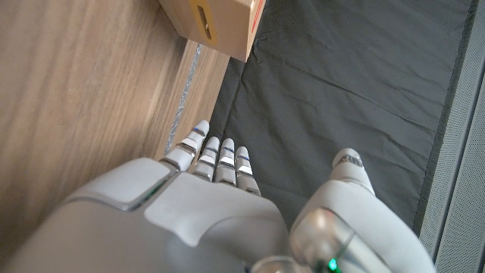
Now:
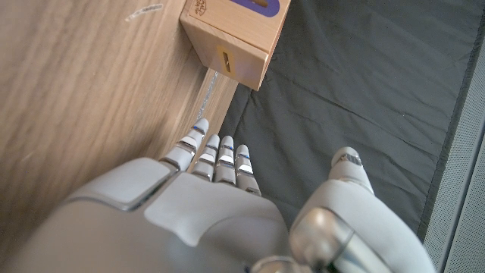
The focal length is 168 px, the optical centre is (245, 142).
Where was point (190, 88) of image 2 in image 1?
[165, 63]
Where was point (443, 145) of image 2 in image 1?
[440, 118]
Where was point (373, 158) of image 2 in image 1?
[372, 138]
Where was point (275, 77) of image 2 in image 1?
[266, 59]
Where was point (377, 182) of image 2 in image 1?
[375, 161]
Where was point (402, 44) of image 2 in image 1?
[397, 15]
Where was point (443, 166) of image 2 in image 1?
[441, 140]
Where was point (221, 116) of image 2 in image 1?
[211, 103]
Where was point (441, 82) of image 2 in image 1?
[437, 53]
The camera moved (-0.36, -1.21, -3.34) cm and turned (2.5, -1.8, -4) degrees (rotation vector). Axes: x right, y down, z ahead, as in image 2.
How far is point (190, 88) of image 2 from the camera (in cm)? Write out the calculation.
In image 1: (165, 63)
Lens distortion: small, but non-square pixels can throw off triangulation
Depth: about 23.6 cm
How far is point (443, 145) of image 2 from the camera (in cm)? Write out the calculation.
In image 1: (440, 118)
Lens distortion: small
Corrected for the turn = (440, 118) rotated by (-2.5, 1.8, 4) degrees = (453, 139)
Parallax in x = 453 - 443 = 10 px
Pixels from centre = 453 - 245 = 208 px
Depth = (focal length * move right - pixels from centre * move ahead) / parallax = (168 * (-0.36) - 208 * (-3.34)) / 10 = (-60.48 - (-694.72)) / 10 = 634.24 / 10 = 63.4 cm
